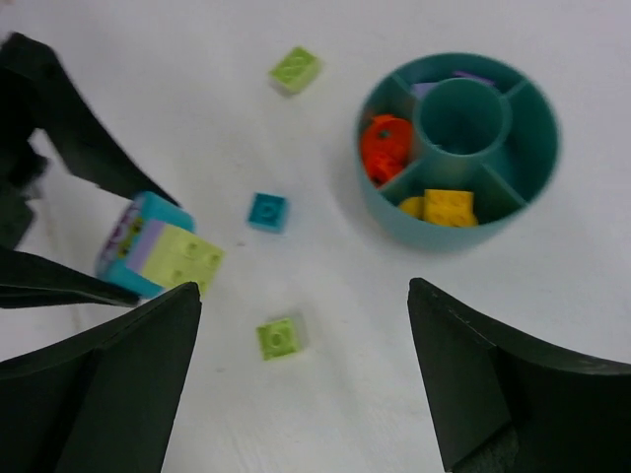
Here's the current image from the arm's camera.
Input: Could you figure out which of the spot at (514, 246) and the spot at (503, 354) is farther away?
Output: The spot at (514, 246)
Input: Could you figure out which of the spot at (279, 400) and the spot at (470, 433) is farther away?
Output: The spot at (279, 400)
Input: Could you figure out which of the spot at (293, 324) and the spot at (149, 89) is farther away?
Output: The spot at (149, 89)
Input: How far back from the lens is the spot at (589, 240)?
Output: 0.344 m
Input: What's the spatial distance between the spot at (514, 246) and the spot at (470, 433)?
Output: 0.301 m
